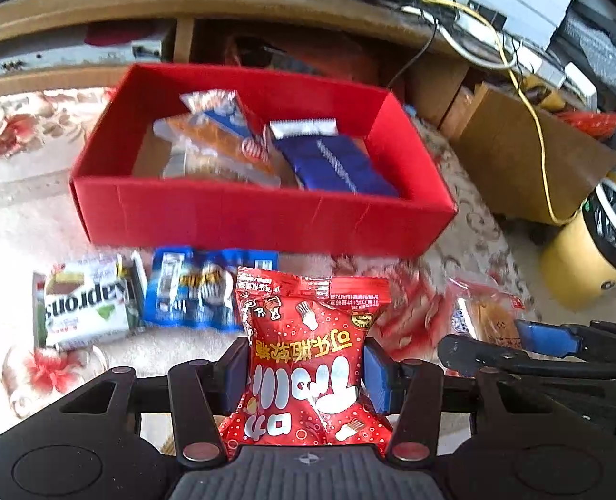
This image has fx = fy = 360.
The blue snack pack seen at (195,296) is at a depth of 0.221 m.
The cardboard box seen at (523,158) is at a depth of 0.518 m.
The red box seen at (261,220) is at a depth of 0.243 m.
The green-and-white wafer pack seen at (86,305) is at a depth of 0.194 m.
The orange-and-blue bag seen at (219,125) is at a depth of 0.218 m.
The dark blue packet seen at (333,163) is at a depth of 0.308 m.
